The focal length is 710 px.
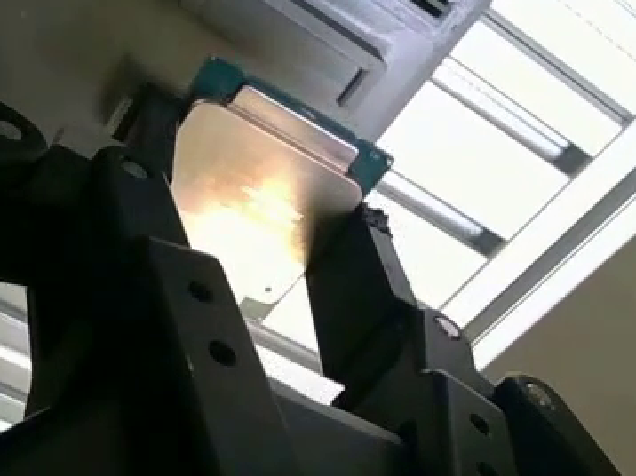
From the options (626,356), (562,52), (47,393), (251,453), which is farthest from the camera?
(626,356)

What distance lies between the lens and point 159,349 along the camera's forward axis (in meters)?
0.076

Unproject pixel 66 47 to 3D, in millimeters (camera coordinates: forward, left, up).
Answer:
(193, 72, 55)

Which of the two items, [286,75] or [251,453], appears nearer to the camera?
[251,453]

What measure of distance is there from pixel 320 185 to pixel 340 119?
0.072 m

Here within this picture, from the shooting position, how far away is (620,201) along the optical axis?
0.254 m

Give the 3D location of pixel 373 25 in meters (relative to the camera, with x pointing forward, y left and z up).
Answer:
(0.199, -0.016, 0.060)

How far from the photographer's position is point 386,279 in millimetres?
133

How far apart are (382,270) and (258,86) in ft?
0.139

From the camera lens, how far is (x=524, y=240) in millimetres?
259

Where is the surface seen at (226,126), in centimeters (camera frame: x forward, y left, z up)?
(13.4, 1.8, 2.1)

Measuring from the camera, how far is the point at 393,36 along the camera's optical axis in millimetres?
202

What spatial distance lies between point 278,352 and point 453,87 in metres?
0.121

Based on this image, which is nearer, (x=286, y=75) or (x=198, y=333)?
(x=198, y=333)

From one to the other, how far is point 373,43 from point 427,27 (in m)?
0.026

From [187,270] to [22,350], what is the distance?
20.7cm

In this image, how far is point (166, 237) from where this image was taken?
9.4 cm

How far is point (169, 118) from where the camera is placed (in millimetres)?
129

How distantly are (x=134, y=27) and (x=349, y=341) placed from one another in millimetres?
113

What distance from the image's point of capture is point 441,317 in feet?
0.417

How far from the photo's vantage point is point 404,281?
0.445 feet

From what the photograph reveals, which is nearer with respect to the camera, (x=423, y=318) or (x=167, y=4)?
(x=423, y=318)

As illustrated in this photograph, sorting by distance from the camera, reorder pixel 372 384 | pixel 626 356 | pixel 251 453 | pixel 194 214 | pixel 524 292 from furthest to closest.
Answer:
pixel 626 356 > pixel 524 292 > pixel 194 214 > pixel 372 384 > pixel 251 453
